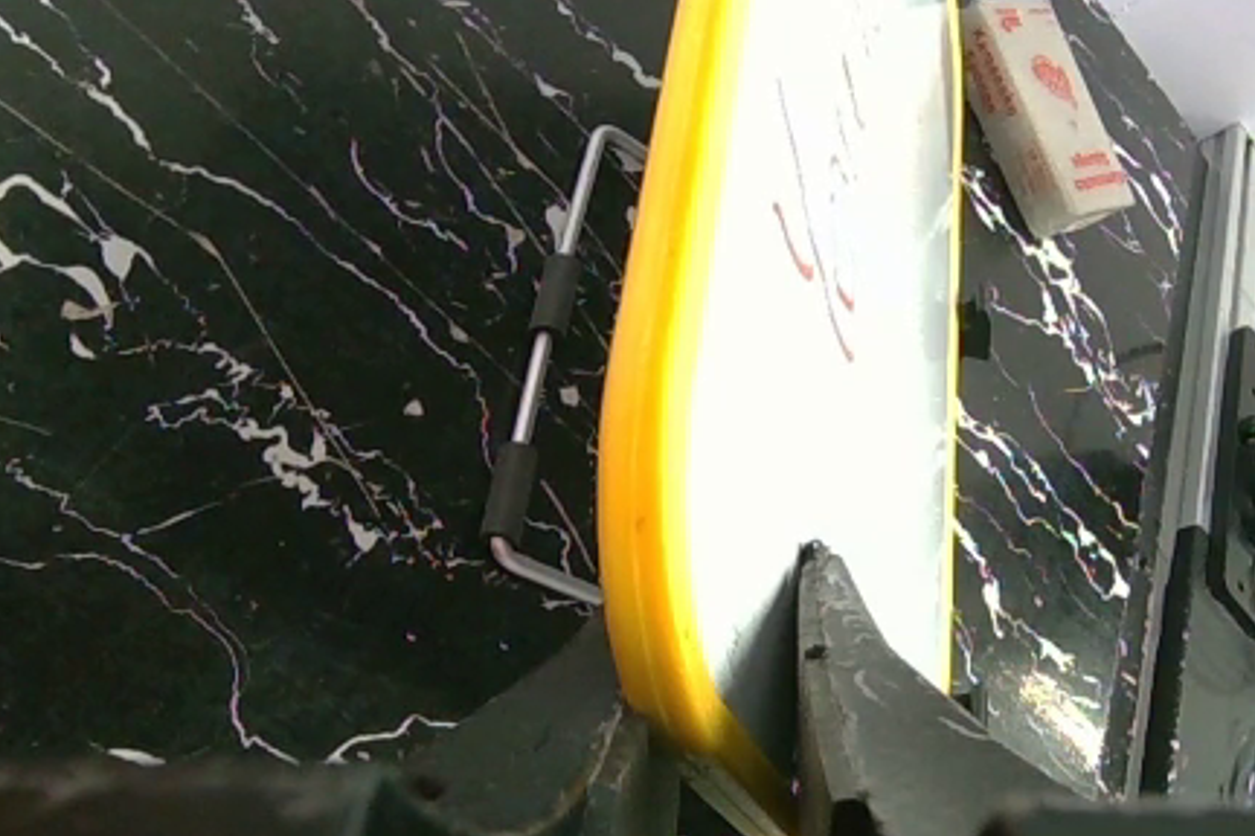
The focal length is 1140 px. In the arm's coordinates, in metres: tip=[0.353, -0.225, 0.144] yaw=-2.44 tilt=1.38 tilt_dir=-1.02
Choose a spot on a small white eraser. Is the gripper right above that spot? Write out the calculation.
Small white eraser: at (1024, 85)
Where the gripper would land: (327, 738)
Gap right in the image ≈ 0.261 m
Gap up in the image ≈ 0.333 m
Image right, in the arm's axes = (cos(yaw), sin(yaw)) = (cos(-2.44), sin(-2.44)) = (-0.764, -0.645)
Image up, in the arm's axes = (-sin(yaw), cos(yaw)) = (0.645, -0.764)
Move = gap right × image right + gap up × image up = 0.261 × (-0.764, -0.645) + 0.333 × (0.645, -0.764) = (0.015, -0.423) m
Goal = tip + move = (0.353, -0.225) + (0.015, -0.423) = (0.368, -0.648) m
Distance to move = √(0.015² + (-0.423)²) = 0.423 m
Lined up (within 0.02 m)? 0.423 ≥ 0.02, so no
